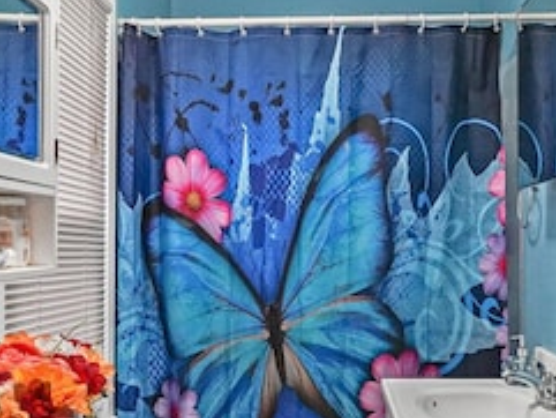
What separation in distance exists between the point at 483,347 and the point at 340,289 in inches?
20.0

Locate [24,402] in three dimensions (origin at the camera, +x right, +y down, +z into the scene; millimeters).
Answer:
(-433, 334, 1425)

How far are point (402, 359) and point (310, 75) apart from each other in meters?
1.00

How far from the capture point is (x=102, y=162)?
2787 mm

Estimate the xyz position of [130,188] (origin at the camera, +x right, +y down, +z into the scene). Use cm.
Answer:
(-49, -7, 281)

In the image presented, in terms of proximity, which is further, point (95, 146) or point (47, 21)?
point (95, 146)

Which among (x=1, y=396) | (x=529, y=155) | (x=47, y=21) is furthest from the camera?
(x=529, y=155)

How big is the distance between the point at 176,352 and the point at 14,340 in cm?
124

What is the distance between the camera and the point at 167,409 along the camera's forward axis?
278 cm

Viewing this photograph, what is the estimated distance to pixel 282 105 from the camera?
9.17ft

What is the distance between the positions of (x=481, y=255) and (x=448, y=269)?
114 millimetres

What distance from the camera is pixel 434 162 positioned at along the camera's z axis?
8.94 ft

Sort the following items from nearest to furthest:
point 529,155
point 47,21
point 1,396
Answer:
point 1,396
point 47,21
point 529,155

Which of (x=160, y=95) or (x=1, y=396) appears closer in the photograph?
(x=1, y=396)

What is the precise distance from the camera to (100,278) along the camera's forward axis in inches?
109

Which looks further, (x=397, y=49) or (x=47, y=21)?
(x=397, y=49)

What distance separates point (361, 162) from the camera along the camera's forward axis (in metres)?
2.74

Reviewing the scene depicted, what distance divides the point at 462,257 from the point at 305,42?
2.92 ft

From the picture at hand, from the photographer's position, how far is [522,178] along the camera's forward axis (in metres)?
2.61

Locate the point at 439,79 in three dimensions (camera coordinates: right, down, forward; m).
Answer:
(0.54, -0.43, 2.74)

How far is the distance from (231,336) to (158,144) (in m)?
0.69

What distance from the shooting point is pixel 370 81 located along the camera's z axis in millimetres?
2766

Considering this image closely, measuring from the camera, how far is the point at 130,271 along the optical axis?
277cm
